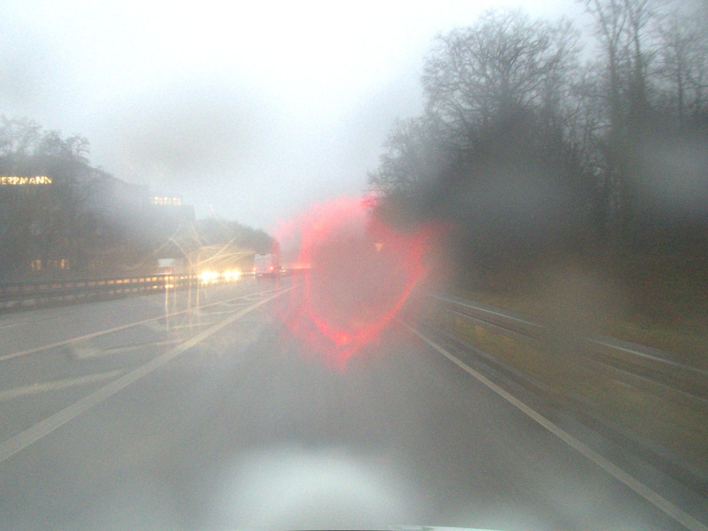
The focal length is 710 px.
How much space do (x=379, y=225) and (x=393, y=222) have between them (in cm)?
94

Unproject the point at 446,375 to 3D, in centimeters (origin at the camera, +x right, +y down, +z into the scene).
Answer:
(134, 152, 1040)

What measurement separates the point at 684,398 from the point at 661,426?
2.67ft

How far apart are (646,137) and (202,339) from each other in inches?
1472

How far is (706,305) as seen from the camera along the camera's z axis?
1758 centimetres

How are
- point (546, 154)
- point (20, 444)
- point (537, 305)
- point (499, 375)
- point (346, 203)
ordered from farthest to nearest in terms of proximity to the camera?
point (346, 203)
point (546, 154)
point (537, 305)
point (499, 375)
point (20, 444)

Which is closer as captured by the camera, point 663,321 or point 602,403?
point 602,403

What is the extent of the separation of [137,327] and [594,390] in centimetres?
1270

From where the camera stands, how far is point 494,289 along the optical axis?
107 ft

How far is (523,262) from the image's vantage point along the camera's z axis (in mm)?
32074

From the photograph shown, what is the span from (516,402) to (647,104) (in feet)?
136

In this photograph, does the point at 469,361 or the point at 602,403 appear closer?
the point at 602,403

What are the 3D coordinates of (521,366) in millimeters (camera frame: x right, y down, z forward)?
(2498, 1428, 10695)

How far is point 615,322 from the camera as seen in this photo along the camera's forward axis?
18.6 m

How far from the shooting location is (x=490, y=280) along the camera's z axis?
131ft

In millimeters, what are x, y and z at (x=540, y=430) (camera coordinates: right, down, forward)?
(1788, 1514, 6919)

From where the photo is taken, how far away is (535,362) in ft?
32.8

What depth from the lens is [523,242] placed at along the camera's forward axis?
32.5 metres

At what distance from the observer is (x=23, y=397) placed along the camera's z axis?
8.75 metres

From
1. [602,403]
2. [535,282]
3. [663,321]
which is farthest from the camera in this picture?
[535,282]

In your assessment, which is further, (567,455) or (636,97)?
(636,97)

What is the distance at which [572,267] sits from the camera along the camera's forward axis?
27753mm

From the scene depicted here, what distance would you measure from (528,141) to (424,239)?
1067 centimetres
